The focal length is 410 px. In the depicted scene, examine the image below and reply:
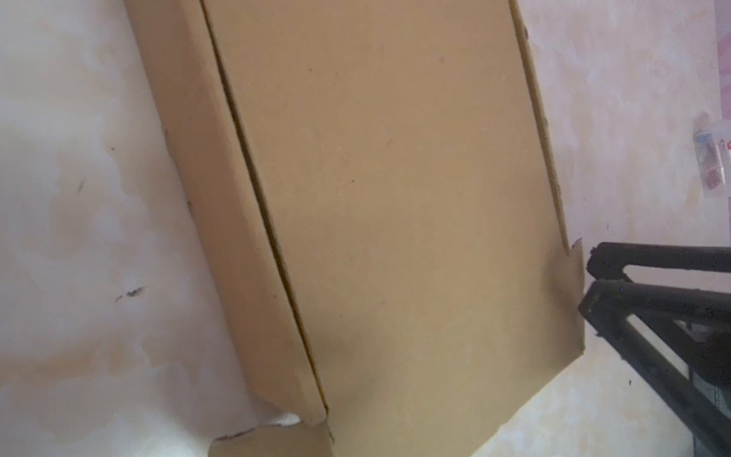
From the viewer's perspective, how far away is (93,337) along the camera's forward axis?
119 millimetres

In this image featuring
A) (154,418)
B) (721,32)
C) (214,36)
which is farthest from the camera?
(721,32)

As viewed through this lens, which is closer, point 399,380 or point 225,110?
point 225,110

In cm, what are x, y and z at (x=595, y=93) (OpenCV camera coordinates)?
(17.7, -9.8, 36.7)

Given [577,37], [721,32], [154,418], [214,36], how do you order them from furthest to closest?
[721,32] > [577,37] > [154,418] > [214,36]

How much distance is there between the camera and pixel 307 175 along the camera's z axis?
0.118 metres

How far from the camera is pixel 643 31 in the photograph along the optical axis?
442 millimetres

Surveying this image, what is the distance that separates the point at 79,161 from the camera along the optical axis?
0.123 metres

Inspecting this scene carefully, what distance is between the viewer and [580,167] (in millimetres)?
340

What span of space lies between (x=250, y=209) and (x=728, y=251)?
222 mm

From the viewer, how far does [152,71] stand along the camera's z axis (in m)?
0.135

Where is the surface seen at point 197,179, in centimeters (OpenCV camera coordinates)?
(-5.6, -1.5, 12.9)

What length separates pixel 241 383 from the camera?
0.488 feet

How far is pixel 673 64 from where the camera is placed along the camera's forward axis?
0.488m

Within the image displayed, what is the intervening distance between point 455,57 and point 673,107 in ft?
1.352

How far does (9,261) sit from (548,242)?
0.207 metres

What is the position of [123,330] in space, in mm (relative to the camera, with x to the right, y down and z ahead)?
(-82, 32, 125)

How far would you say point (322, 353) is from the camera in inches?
4.52

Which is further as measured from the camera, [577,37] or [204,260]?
[577,37]

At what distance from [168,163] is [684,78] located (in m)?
0.556

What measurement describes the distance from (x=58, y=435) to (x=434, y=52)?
0.176 meters
